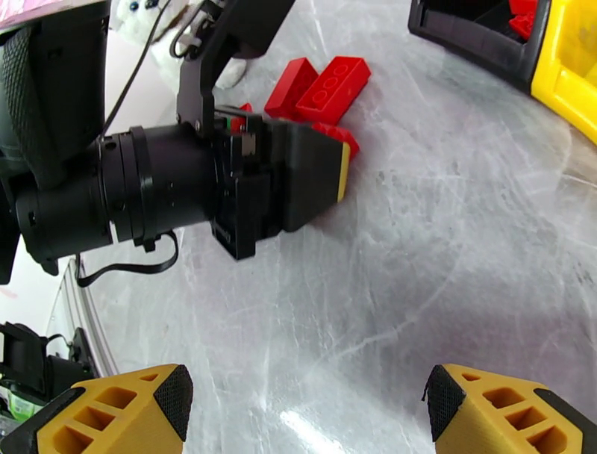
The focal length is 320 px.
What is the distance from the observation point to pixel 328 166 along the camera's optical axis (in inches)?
6.78

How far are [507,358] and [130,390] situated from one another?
0.519 ft

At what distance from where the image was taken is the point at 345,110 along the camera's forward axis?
0.24 m

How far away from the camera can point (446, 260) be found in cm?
15.8

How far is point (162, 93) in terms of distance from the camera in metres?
0.52

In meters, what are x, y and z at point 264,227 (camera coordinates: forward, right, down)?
(0.166, -0.022, -0.001)

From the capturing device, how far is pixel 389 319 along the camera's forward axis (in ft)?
0.53

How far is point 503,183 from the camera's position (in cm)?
15.5

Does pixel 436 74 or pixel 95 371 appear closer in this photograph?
pixel 436 74

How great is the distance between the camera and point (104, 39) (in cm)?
7.6

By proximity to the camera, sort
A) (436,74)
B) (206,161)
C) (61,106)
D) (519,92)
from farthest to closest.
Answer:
1. (436,74)
2. (519,92)
3. (206,161)
4. (61,106)

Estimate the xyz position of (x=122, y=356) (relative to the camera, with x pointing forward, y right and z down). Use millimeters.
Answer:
(280, -204, 141)

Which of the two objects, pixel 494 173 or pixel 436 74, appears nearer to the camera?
pixel 494 173

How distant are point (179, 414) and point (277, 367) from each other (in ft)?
0.37

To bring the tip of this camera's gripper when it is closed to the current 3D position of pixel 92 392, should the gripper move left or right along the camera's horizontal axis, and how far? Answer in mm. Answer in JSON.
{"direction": "left", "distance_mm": 62}

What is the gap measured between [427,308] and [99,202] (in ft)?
0.55

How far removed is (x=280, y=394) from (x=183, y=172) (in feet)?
0.46

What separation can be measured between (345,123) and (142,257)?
260mm

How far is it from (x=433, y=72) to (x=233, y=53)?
0.16 meters

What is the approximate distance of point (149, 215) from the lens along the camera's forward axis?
132 mm

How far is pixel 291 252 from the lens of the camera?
8.49 inches

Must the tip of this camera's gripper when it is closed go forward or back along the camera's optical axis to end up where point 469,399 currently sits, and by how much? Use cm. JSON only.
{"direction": "back", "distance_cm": 2.4}

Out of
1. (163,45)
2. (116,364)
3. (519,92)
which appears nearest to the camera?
(519,92)

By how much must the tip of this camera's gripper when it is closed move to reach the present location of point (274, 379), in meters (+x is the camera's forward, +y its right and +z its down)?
(0.092, -0.023, 0.046)

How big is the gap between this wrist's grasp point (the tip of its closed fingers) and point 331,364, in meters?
0.08

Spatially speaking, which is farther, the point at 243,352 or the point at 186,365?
the point at 186,365

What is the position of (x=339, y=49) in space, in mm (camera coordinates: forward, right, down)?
(286, 34, -186)
